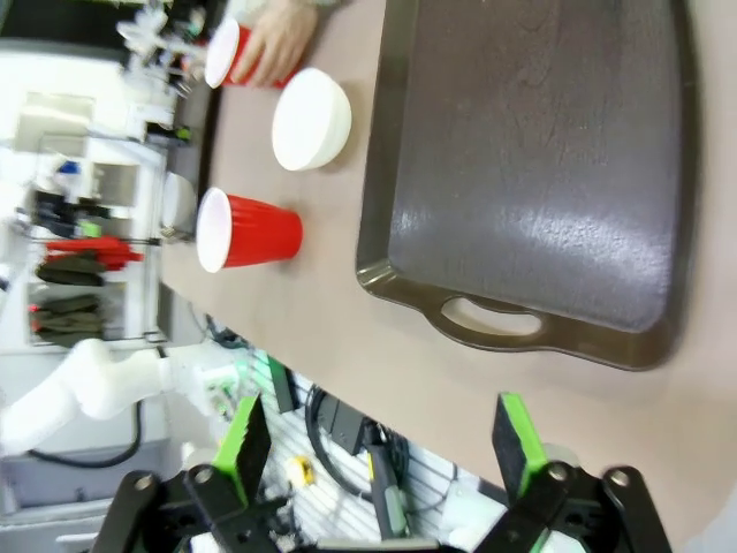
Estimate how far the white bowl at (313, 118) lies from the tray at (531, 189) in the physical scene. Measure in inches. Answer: 9.5
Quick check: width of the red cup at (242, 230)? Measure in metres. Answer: 0.079
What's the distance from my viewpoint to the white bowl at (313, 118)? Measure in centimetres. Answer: 41.0
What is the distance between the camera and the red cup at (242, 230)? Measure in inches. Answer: 17.3
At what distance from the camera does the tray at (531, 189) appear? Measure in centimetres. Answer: 28.5
